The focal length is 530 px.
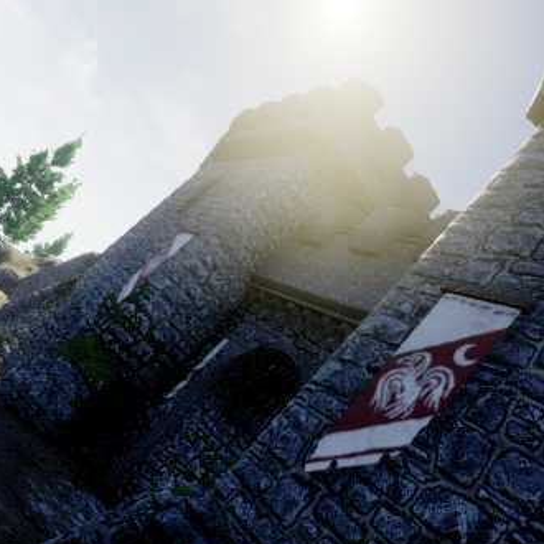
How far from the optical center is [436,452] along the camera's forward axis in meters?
7.10

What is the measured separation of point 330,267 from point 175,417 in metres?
6.81

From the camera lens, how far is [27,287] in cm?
4302

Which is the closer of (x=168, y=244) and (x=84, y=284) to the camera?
(x=168, y=244)

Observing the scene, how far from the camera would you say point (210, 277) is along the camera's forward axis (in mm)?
19576

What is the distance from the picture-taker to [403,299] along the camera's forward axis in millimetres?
9971

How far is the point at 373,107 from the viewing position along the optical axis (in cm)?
2126

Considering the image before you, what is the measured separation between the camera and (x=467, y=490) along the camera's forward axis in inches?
254

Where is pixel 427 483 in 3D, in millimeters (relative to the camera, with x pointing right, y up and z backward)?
(1996, -2690, -6831)

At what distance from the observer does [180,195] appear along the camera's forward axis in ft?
90.1

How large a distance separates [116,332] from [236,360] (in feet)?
14.7

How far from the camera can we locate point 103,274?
24.3 meters

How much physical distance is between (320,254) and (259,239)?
3.03 m

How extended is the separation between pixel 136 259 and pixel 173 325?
5082 mm

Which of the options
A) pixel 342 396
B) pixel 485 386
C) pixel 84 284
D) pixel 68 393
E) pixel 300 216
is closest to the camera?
pixel 485 386

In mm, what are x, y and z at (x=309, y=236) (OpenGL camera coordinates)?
(1365, 1329, -19155)

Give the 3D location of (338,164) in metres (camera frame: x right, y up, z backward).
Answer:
(2.71, 4.39, -21.04)

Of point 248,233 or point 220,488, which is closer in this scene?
point 220,488

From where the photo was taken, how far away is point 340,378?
30.6ft

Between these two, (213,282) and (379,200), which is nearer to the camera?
(213,282)

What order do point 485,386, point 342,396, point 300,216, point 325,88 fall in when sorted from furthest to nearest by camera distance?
point 325,88 → point 300,216 → point 342,396 → point 485,386

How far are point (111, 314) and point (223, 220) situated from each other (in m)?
5.34

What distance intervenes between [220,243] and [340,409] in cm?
1171
